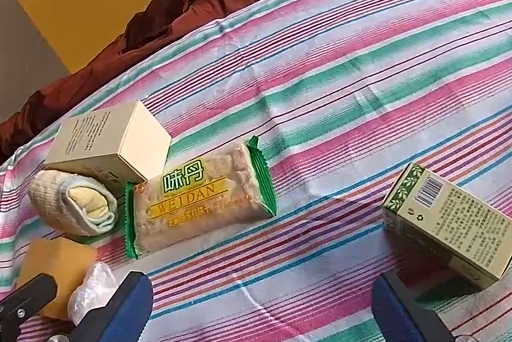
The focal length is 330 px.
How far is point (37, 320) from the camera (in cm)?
22.3
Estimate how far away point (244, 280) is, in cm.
19.1
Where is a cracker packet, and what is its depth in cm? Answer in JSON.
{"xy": [224, 187], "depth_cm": 20.6}
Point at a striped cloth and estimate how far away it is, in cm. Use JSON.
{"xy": [454, 54], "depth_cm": 21.6}
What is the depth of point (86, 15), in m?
0.697
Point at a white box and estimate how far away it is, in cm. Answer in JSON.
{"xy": [120, 144], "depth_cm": 21.3}
